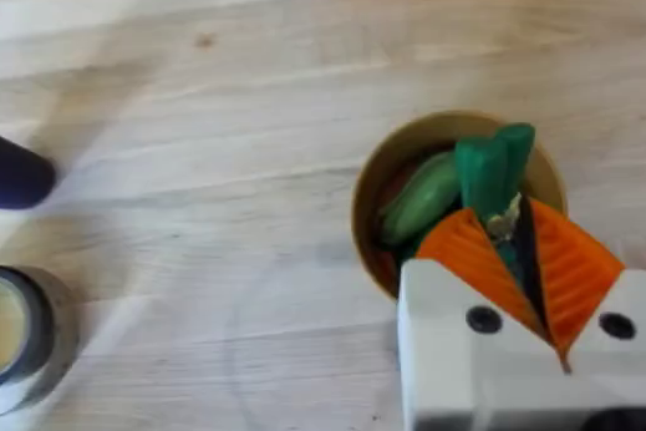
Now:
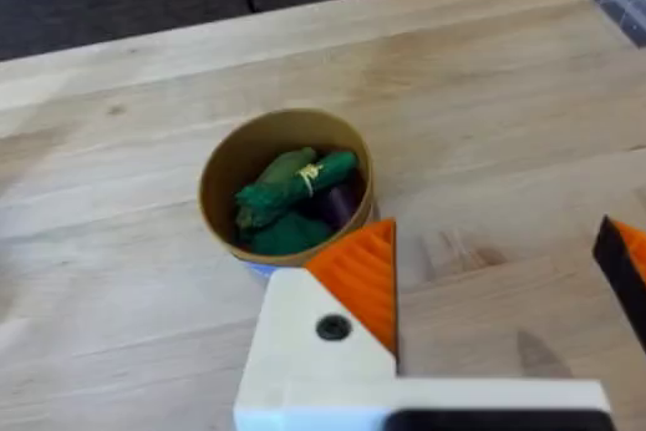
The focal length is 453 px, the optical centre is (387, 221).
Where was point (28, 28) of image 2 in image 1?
out of view
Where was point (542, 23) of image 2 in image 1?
out of view
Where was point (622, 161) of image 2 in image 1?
out of view
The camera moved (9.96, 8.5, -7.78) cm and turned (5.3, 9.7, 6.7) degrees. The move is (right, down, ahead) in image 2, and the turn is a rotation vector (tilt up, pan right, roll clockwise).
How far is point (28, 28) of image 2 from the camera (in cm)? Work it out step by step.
In image 1: out of view, so can't triangulate
Depth ≈ 164.2 cm
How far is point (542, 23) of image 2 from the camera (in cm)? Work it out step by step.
In image 1: out of view, so can't triangulate
Depth ≈ 53.9 cm
